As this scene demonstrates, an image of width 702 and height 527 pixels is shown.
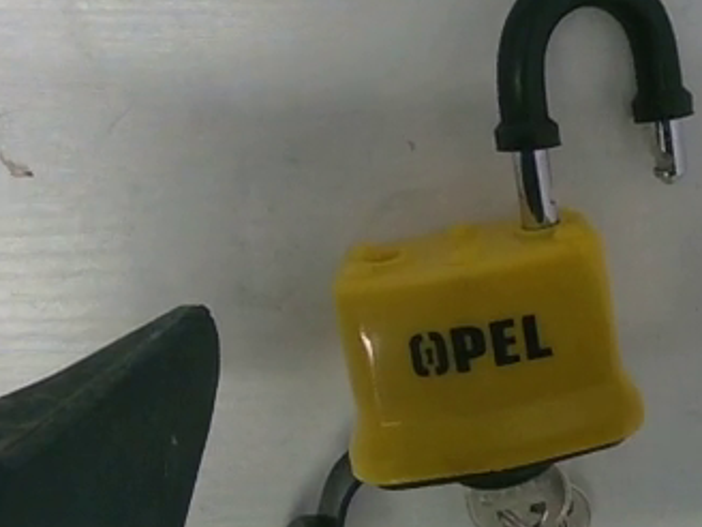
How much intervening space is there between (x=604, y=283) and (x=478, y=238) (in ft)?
0.075

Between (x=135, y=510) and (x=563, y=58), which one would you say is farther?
(x=563, y=58)

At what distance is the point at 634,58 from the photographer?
15.3 centimetres

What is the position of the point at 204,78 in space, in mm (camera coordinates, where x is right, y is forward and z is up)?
(-23, 155, 30)

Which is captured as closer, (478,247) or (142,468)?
(142,468)

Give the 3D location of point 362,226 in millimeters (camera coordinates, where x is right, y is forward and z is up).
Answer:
(3, 165, 7)

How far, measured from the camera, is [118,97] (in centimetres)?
15.5

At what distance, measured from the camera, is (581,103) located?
0.158 m

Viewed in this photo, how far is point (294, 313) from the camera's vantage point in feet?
0.558

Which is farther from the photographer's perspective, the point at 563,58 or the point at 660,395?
the point at 660,395

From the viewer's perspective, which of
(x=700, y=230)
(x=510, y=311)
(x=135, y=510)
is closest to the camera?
(x=135, y=510)

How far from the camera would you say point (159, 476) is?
5.07 inches

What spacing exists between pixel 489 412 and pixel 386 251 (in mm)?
33

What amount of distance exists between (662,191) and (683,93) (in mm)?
20

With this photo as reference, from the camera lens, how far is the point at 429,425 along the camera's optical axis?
14.8 cm

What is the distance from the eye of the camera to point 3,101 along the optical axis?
6.10 inches

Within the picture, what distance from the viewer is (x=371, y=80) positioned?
0.156 m

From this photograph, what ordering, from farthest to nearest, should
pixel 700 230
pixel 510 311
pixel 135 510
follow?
1. pixel 700 230
2. pixel 510 311
3. pixel 135 510

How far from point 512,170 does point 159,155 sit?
0.060 metres

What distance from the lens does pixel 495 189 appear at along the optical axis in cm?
16.3

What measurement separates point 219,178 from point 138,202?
1.4 centimetres

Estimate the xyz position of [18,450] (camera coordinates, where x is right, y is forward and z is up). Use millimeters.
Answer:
(-31, 93, -17)

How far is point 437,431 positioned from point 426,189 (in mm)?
42
